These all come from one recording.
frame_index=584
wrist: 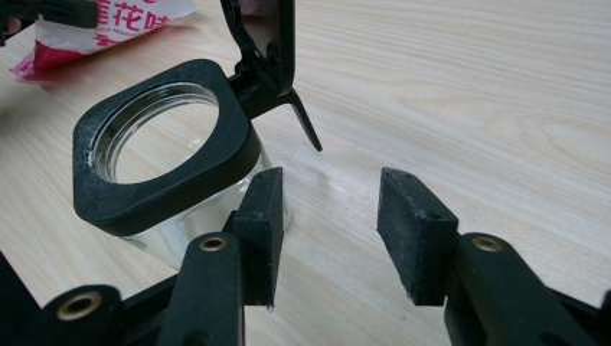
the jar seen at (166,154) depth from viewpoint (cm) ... 24
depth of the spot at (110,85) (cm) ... 30
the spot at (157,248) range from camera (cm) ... 13
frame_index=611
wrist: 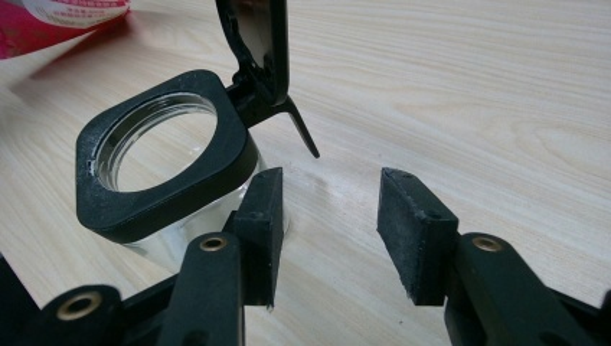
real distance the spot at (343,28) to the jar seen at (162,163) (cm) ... 20
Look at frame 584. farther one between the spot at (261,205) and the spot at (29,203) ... spot at (29,203)
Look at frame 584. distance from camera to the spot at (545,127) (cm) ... 19
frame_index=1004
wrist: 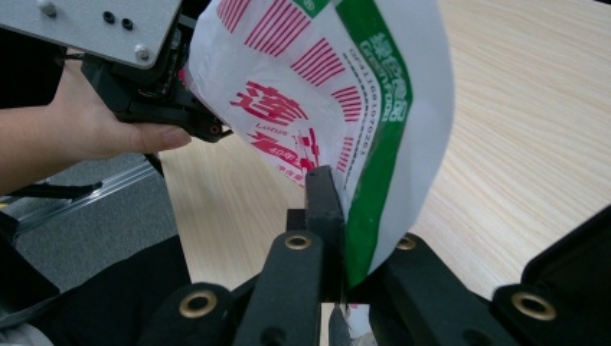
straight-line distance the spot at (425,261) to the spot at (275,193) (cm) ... 25
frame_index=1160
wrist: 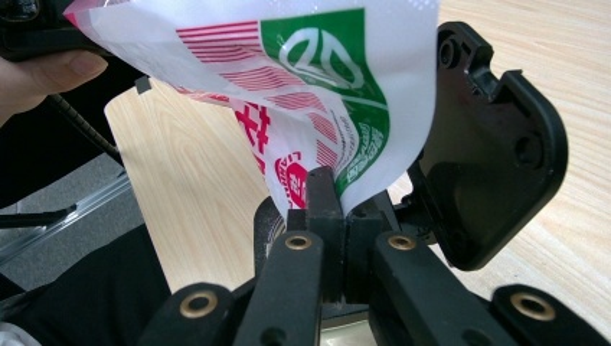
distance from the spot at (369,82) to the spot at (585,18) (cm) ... 41
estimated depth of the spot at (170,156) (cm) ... 35
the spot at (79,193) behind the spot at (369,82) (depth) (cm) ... 123
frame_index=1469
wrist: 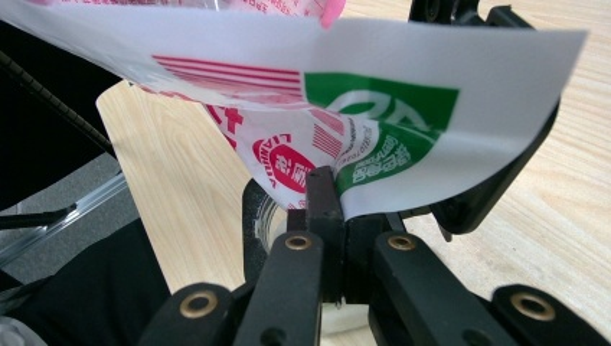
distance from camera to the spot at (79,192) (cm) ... 130
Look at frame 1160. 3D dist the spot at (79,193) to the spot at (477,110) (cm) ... 156
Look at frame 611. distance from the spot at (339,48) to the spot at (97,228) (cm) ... 24
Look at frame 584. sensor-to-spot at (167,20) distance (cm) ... 32
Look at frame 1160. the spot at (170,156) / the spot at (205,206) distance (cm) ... 9
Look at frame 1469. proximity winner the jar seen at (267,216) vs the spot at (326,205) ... spot at (326,205)
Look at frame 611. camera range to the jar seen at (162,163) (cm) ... 24
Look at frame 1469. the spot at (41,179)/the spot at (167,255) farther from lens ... spot at (41,179)
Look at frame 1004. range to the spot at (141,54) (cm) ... 13
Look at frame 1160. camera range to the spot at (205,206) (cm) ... 29
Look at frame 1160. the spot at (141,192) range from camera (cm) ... 32
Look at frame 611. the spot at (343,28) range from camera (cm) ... 29
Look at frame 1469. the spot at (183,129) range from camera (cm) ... 35
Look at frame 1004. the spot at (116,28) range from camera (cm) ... 13
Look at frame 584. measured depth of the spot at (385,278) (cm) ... 16
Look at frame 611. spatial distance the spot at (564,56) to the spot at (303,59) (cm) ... 20
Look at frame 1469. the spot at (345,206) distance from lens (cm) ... 9
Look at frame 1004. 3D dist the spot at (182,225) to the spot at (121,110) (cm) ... 16
